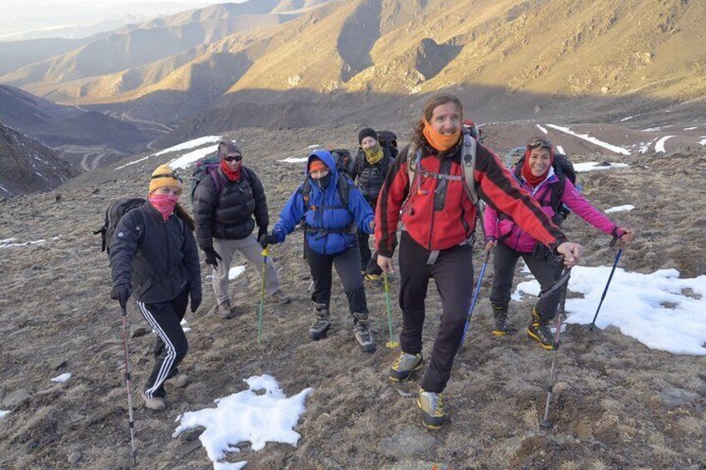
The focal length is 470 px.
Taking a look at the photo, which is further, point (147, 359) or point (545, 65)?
point (545, 65)

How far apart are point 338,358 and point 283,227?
1853 millimetres

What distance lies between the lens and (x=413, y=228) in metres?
4.32

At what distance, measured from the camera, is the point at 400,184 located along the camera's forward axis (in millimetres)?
4438

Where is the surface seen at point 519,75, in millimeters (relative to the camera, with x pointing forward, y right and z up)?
(64875, 22931, 21959)

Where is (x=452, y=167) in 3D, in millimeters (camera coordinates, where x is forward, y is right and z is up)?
(4043, 852, 577)

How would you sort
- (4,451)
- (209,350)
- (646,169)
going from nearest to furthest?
(4,451) < (209,350) < (646,169)

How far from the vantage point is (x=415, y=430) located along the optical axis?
4527 mm

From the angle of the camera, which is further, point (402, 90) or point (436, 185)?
point (402, 90)

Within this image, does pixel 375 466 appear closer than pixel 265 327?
Yes

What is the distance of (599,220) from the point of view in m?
5.25

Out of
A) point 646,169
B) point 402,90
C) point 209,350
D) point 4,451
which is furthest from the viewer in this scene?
point 402,90

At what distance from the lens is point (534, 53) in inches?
2682

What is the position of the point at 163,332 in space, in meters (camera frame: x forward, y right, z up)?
(5.43, -2.18, -1.12)

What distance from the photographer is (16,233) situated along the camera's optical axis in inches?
642

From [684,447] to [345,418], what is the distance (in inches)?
118

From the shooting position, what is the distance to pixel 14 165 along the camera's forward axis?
42.8 m

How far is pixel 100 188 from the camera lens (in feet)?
78.3

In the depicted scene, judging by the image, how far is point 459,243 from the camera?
4.29 m

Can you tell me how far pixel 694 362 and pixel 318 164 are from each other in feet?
15.8

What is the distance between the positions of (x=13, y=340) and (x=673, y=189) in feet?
47.7

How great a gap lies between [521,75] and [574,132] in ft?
114

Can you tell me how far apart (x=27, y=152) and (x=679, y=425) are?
2244 inches
